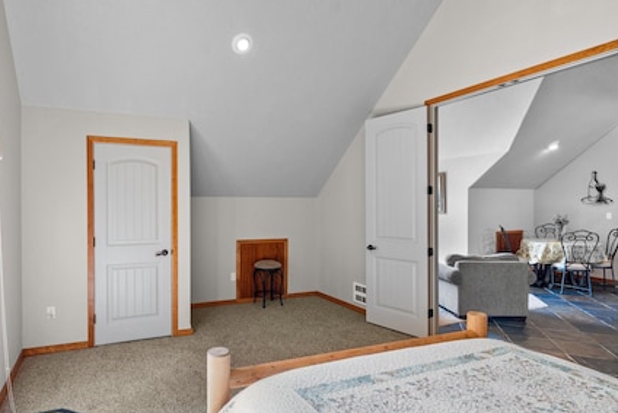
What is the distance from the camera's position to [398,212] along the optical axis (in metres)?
4.20

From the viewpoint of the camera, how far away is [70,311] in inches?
133

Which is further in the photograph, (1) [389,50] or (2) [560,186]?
(2) [560,186]

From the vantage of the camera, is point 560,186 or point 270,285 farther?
point 560,186

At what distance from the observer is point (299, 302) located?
5.31 m

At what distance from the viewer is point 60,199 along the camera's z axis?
131 inches

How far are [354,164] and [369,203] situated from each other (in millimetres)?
761

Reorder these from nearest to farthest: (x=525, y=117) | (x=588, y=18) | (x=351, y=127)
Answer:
(x=588, y=18)
(x=351, y=127)
(x=525, y=117)

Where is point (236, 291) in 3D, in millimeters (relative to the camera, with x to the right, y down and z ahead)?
(-986, 1128, 5201)

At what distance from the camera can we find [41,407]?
2391 millimetres

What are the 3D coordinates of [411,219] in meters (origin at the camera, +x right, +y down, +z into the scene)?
(0.96, 0.13, 4.07)

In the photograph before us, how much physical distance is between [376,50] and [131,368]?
11.9 ft

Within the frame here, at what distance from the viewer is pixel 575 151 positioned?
7.59 meters

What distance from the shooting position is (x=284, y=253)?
18.2ft

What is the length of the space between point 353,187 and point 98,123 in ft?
9.92

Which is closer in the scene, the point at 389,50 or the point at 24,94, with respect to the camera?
the point at 24,94

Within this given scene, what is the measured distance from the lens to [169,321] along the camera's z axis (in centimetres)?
389

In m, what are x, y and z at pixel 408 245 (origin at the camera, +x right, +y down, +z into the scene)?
(0.94, 0.39, 4.11)

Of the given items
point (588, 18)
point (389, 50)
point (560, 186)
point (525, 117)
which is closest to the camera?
point (588, 18)

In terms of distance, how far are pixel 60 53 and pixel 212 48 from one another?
1252mm

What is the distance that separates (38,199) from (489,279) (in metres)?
4.66

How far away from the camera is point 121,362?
3181mm

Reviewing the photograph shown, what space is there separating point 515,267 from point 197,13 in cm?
414
